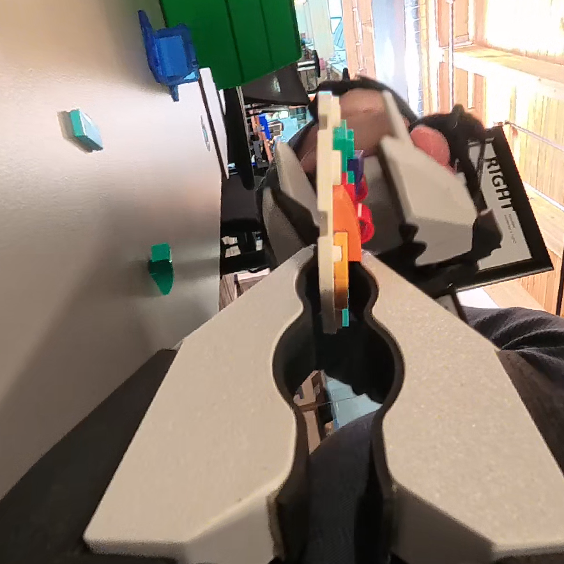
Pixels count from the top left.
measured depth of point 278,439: 77 mm
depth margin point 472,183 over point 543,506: 657 mm
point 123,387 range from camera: 91 mm
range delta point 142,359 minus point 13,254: 66 mm
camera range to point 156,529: 66 mm
